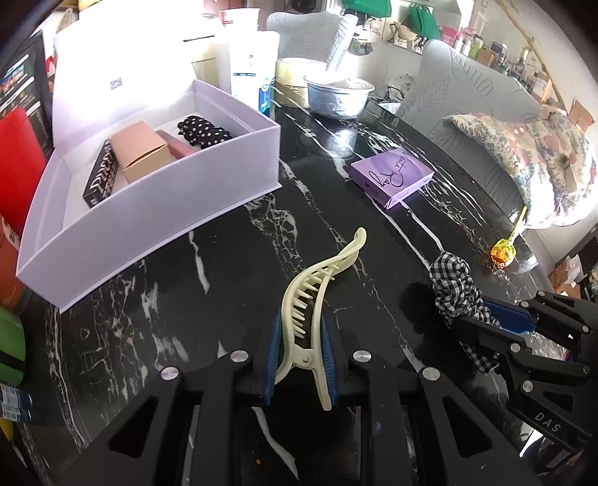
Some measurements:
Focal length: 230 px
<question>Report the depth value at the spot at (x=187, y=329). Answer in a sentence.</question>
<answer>The spot at (x=187, y=329) sits 121 mm from the camera.</answer>
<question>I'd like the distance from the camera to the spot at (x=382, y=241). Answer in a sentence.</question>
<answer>The spot at (x=382, y=241) is at a depth of 168 mm.</answer>
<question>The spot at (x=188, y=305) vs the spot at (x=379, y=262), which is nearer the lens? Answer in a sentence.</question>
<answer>Between the spot at (x=379, y=262) and the spot at (x=188, y=305), the nearer to the camera turns out to be the spot at (x=188, y=305).</answer>
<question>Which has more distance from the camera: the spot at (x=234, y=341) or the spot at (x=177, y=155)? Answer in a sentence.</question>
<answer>Comparing the spot at (x=234, y=341) and the spot at (x=177, y=155), the more distant object is the spot at (x=177, y=155).</answer>
